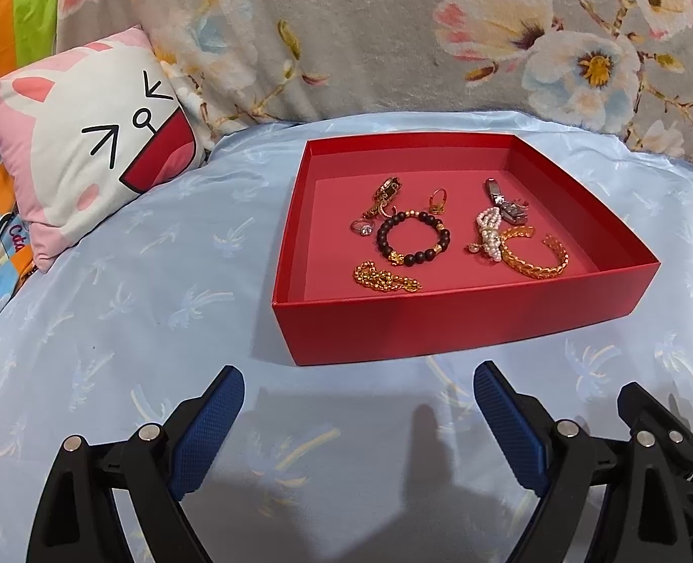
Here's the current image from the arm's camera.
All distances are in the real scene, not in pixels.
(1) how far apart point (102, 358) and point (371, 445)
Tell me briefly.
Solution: The estimated distance from point (371, 445) to point (102, 358) is 0.194 meters.
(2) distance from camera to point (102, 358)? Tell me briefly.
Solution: Point (102, 358) is at a depth of 0.170 meters.
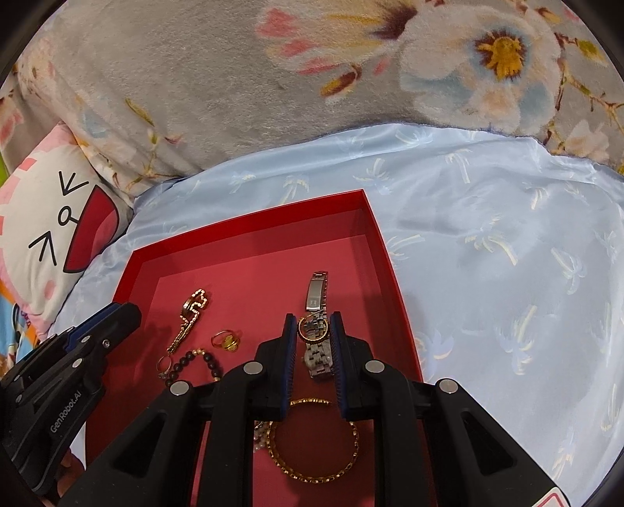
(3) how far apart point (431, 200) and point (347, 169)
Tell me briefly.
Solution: The estimated distance from point (347, 169) to point (431, 200) is 0.094 meters.
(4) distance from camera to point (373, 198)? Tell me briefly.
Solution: Point (373, 198) is at a depth of 0.210 meters.
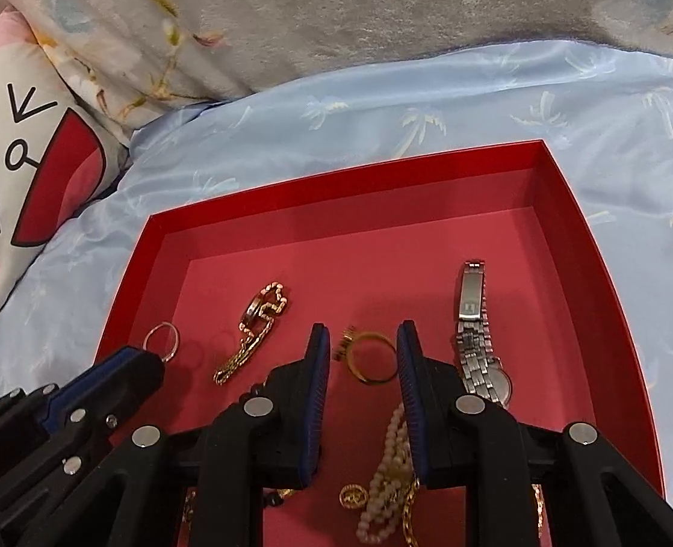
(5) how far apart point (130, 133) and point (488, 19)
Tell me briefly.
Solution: The estimated distance from point (488, 19) to point (130, 133) is 0.456 meters.
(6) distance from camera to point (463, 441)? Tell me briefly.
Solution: Point (463, 441) is at a depth of 0.070 meters.
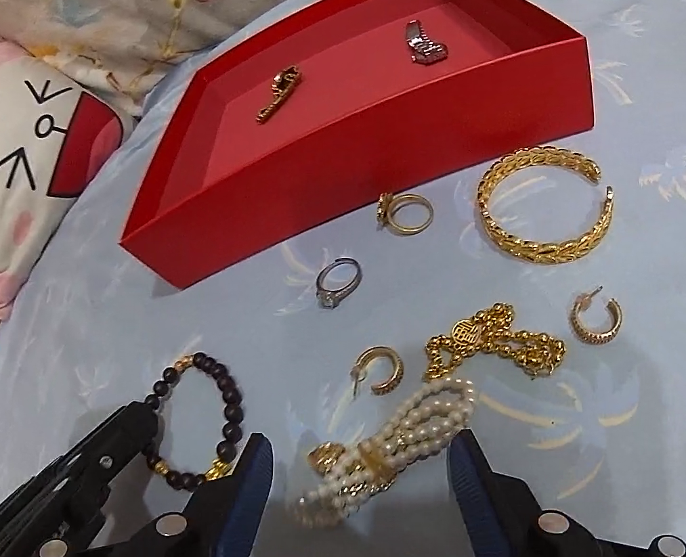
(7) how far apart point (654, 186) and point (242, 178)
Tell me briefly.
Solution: The estimated distance from point (242, 178) to point (654, 186) is 0.176 meters.
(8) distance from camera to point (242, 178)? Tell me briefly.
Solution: Point (242, 178) is at a depth of 0.178 meters.
